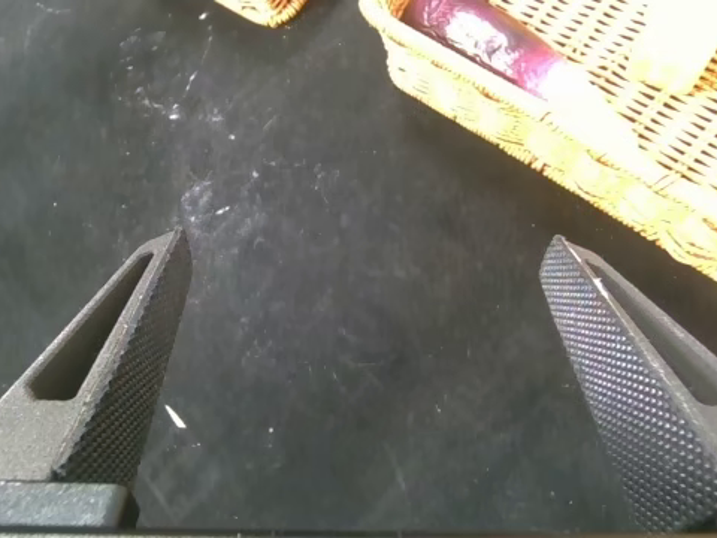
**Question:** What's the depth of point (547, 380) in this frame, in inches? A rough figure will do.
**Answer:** Estimated at 10 inches.

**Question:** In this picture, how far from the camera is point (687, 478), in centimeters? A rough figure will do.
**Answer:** It's about 7 centimeters away.

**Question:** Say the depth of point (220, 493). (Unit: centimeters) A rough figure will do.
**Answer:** I'd say 31 centimeters.

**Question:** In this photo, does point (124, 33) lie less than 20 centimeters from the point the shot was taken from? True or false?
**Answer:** false

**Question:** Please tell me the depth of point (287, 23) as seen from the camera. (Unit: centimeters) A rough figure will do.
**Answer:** The camera is 37 centimeters from point (287, 23).

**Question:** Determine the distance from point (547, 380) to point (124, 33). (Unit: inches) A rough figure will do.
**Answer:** Somewhere around 18 inches.

